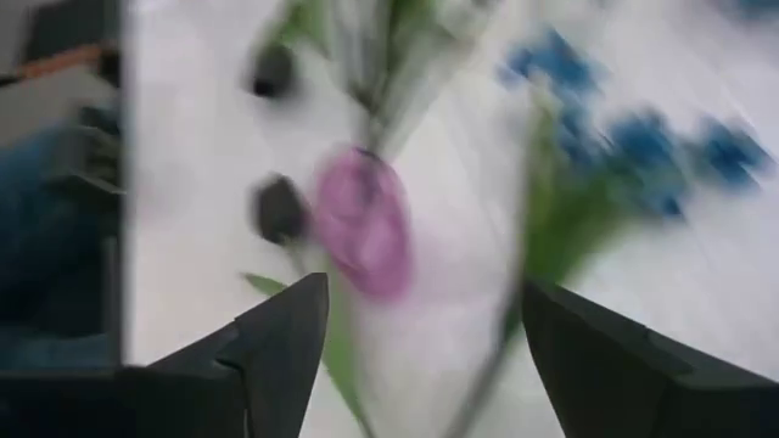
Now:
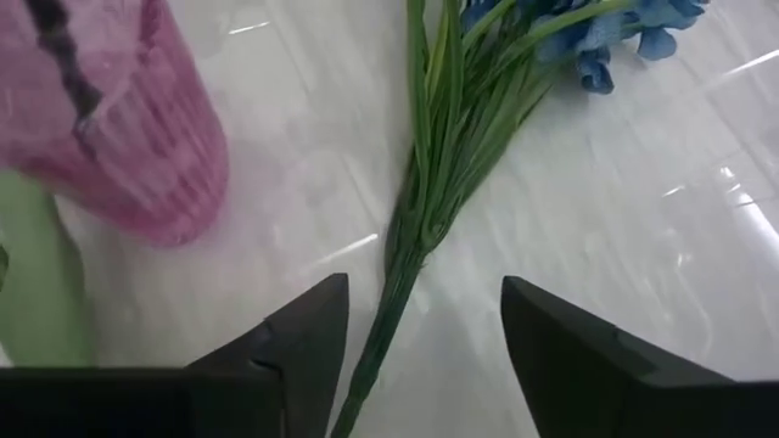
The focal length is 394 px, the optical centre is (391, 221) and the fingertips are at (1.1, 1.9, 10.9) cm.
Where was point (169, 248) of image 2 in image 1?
[376, 305]
